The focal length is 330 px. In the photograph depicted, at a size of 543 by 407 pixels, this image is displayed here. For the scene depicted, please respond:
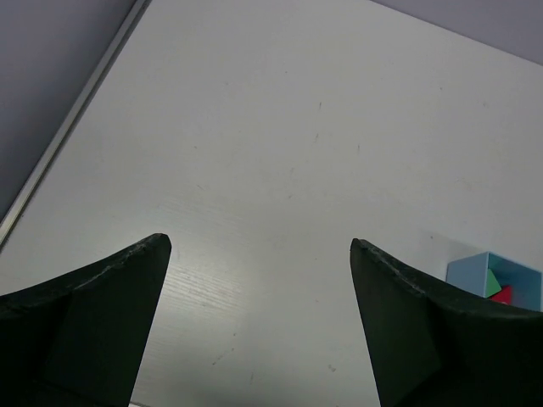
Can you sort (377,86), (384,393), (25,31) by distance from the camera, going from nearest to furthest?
(384,393)
(25,31)
(377,86)

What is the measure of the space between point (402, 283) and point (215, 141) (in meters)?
0.388

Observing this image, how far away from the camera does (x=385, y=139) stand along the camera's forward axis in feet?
1.631

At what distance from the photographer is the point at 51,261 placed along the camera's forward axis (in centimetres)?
36.3

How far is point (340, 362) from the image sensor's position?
15.02 inches

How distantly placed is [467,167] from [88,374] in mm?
558

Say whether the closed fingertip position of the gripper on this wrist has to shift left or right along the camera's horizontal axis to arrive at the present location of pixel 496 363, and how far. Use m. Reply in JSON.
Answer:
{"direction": "right", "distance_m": 0.044}

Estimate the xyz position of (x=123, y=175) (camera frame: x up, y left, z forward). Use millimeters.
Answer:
(39, 183, 409)

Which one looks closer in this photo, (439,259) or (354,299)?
(354,299)

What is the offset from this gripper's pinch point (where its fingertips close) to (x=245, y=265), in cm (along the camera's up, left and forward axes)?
(-5.4, 2.5, 24.9)

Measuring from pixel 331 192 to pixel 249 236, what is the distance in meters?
0.128

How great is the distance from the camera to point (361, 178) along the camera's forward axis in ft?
1.533

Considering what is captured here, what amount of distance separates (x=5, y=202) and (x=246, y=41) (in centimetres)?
39.4

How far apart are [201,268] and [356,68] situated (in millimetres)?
396

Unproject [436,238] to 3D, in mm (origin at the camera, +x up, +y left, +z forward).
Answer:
(-44, -228, 458)

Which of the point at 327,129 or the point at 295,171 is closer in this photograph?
the point at 295,171

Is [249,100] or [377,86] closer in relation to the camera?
[249,100]

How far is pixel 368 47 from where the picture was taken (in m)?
0.555

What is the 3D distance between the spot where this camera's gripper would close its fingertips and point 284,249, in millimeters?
268

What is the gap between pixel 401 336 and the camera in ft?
0.297

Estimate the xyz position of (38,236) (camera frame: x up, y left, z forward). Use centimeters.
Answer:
(-3.4, 26.1, 36.9)

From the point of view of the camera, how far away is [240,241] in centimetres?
40.8

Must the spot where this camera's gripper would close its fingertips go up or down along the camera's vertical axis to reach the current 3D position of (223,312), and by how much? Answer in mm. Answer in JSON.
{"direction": "down", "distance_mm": 103}

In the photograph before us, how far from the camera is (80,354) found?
8.3 cm

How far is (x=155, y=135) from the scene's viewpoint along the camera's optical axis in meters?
0.434

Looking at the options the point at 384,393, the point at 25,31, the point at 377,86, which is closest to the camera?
the point at 384,393

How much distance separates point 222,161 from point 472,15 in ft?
1.741
